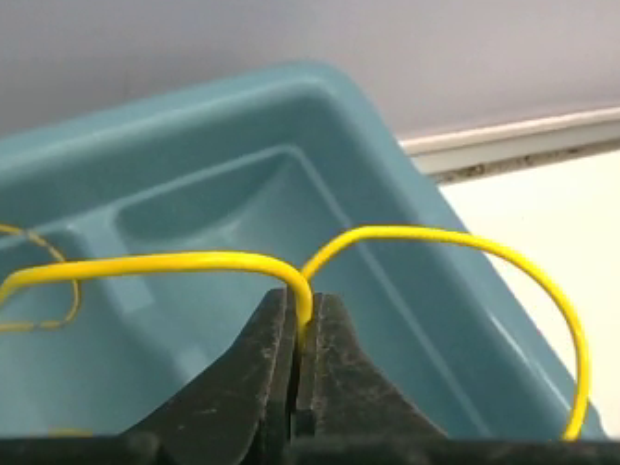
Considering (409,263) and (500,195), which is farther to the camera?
(500,195)

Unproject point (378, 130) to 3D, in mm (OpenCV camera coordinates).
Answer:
(33, -48, 342)

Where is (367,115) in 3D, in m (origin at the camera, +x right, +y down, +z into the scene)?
(0.028, -0.056, 0.344)

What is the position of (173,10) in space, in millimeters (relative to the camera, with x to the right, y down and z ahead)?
(-56, -92, 299)

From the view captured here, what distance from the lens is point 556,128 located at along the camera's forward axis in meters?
0.526

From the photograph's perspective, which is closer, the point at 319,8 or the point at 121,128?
the point at 121,128

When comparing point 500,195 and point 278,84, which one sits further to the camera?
point 500,195

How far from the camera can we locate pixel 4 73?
11.59 inches

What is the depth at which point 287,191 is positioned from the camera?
0.376 metres

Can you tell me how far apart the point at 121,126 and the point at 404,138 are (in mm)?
229

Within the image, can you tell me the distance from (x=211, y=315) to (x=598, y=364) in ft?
0.786

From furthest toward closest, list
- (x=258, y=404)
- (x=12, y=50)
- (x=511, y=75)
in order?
(x=511, y=75) > (x=12, y=50) > (x=258, y=404)

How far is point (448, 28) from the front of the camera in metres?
0.389

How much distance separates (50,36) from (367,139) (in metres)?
0.143

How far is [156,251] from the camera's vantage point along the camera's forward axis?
35.3 cm

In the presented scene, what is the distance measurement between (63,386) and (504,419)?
0.192m

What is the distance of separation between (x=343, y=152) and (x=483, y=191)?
0.158 meters

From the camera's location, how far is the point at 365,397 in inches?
3.57

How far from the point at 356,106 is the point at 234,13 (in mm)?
71

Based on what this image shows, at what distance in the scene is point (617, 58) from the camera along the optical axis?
0.504 m

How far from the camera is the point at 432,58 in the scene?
41.1 centimetres

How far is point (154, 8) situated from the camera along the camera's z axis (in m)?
0.294

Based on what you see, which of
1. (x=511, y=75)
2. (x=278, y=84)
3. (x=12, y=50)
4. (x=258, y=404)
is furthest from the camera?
(x=511, y=75)
